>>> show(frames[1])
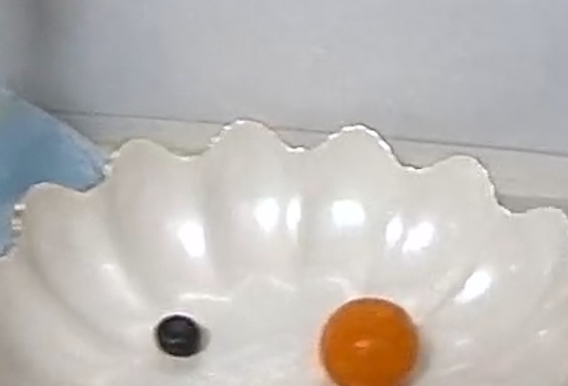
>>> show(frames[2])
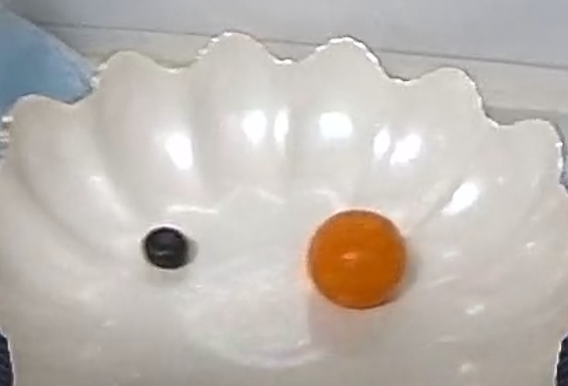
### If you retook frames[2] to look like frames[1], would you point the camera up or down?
up

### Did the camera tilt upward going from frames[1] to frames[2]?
no

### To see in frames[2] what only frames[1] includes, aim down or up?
up

